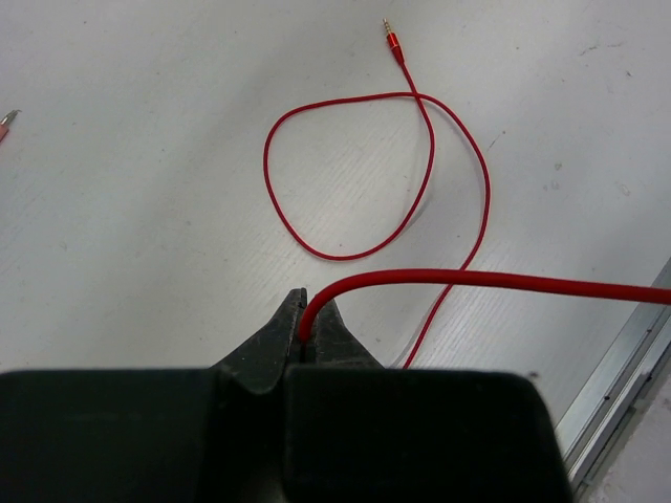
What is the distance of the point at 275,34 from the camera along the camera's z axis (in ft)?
1.05

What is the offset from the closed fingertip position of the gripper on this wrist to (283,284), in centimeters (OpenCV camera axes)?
(-2.6, 0.4, 14.3)

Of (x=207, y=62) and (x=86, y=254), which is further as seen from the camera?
(x=207, y=62)

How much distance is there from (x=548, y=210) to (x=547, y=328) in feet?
0.29

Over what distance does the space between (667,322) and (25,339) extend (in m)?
0.46

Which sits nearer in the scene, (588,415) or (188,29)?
(588,415)

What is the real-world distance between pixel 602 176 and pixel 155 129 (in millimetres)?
340

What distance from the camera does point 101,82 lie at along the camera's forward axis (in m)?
0.31

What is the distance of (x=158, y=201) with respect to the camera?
0.30 metres

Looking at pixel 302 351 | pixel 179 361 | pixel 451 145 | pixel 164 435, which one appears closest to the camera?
pixel 164 435

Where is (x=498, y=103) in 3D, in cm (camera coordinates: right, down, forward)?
(13.3, -11.8, 31.7)

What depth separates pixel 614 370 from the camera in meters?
0.29

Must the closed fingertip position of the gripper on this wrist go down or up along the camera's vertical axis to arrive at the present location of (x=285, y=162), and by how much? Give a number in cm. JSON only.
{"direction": "up", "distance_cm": 8.5}

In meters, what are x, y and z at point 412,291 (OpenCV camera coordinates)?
(0.061, 0.026, 0.294)

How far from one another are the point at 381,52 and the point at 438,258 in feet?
0.55

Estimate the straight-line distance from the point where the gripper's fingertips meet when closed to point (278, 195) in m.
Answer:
0.17

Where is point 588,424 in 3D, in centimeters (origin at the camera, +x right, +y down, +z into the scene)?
(18.3, 11.9, 28.5)

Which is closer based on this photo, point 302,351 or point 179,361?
point 302,351

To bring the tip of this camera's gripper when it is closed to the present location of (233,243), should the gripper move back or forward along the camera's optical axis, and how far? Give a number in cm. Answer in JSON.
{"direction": "forward", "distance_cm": 14.6}

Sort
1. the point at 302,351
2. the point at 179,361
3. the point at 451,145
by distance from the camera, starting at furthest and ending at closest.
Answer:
the point at 451,145, the point at 179,361, the point at 302,351

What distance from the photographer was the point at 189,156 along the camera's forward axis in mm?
304

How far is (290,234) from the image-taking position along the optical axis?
29.8 centimetres

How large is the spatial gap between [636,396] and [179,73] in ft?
1.35

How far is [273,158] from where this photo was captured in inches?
12.03

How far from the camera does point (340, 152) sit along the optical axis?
30.8 centimetres

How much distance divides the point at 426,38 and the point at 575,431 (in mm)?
312

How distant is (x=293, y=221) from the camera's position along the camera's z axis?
0.982 ft
